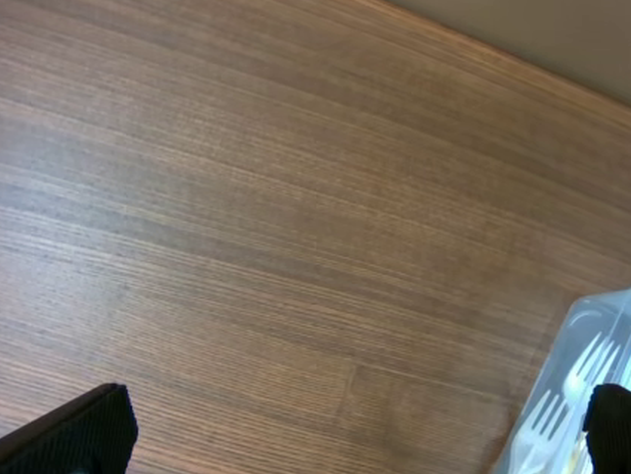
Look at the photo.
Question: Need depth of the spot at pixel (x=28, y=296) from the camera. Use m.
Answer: 0.326 metres

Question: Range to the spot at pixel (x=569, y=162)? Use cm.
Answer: 38.2 centimetres

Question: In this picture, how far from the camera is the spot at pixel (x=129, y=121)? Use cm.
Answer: 35.5 centimetres

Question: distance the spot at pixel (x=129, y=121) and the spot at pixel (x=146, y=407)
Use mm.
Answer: 196 millimetres

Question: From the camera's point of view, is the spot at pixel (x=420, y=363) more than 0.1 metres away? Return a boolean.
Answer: True

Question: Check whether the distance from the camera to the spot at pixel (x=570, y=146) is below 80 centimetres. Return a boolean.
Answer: True

